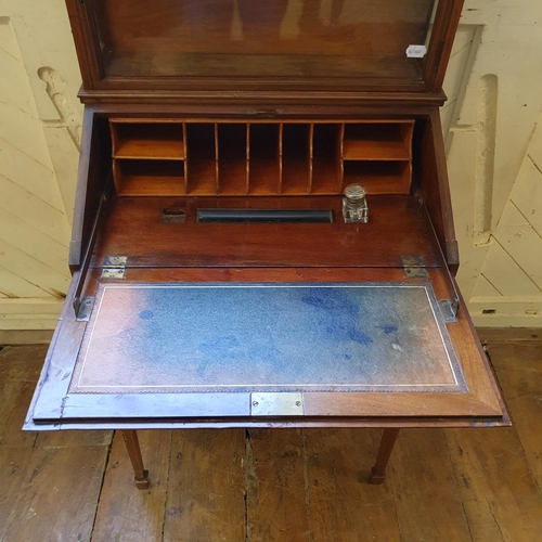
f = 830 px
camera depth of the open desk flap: 4.4 feet.
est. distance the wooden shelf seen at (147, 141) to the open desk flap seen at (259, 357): 1.6 feet.
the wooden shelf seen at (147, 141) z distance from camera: 5.1 feet.
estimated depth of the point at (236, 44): 4.9 feet.
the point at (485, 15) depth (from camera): 5.3 feet.
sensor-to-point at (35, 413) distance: 4.2 feet.
